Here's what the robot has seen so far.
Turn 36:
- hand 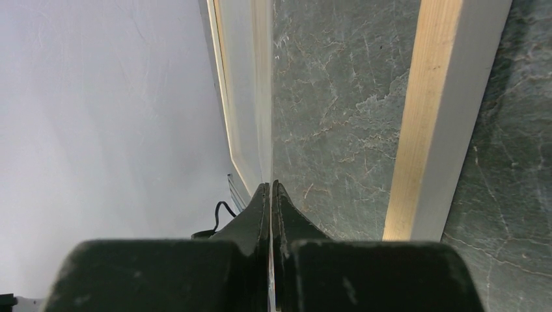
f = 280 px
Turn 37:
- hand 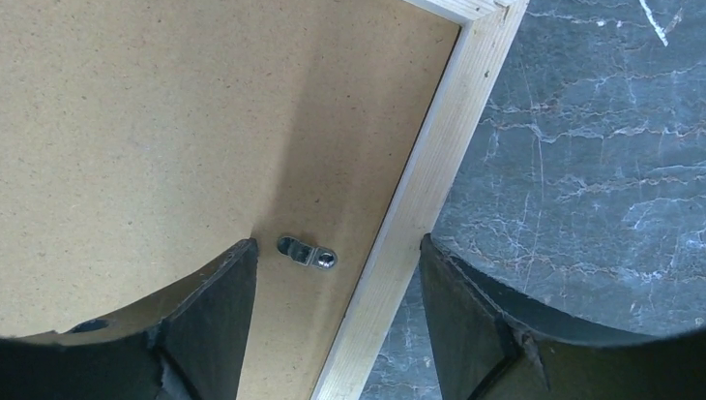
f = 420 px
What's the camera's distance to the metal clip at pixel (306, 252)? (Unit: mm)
Along the camera's viewing axis, the metal clip at pixel (306, 252) is 153 millimeters out.
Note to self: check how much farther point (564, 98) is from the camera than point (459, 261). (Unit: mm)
Point (564, 98) sits deeper in the scene than point (459, 261), by 44 millimeters.
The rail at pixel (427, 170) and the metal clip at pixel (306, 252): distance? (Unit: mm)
A string stretched from the rail at pixel (427, 170) to the metal clip at pixel (306, 252) would measure 52 millimeters.
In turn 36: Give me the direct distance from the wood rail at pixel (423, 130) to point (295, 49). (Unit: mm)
The wood rail at pixel (423, 130) and point (295, 49) are 151 millimeters apart.
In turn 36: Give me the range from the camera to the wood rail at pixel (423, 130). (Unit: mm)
Seen from the camera, the wood rail at pixel (423, 130) lies at a depth of 107 millimeters.
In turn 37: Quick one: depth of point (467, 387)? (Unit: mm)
From the lens, point (467, 387) is about 92 millimeters away.
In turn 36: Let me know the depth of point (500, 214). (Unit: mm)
The depth of point (500, 214) is 102 millimeters.
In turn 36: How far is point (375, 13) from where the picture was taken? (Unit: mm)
The camera depth at point (375, 13) is 137 millimeters.
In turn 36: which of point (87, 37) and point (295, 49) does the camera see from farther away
Comparing point (87, 37) with point (295, 49), the object at greater depth is point (87, 37).
